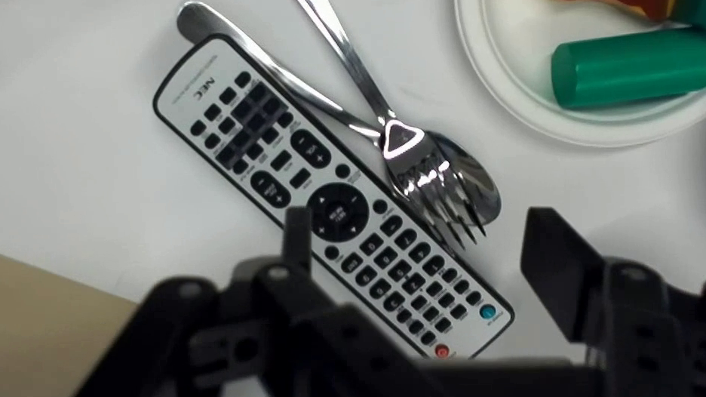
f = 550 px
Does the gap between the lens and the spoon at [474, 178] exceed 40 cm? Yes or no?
No.
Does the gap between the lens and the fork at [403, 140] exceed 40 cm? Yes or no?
No.
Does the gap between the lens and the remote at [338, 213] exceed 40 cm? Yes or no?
No.
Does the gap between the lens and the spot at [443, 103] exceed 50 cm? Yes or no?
No.
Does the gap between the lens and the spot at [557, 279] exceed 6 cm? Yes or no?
Yes.
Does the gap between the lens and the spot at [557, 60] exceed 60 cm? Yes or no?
No.
